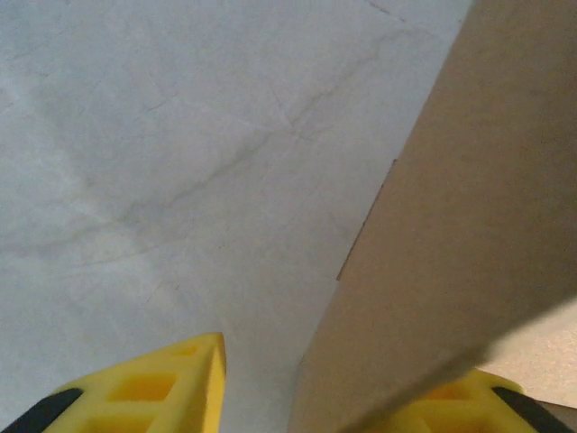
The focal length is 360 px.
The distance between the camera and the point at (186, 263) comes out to 13.5 centimetres.
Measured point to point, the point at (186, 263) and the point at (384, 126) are 9.6 centimetres apart.
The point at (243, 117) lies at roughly 14.4 centimetres from the camera.
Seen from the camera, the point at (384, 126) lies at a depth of 14.5 centimetres.
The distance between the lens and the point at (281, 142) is 14.3 centimetres.
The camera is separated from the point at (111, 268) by 13.4 centimetres.
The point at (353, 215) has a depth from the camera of 13.9 centimetres.
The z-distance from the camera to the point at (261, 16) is 15.1 centimetres.
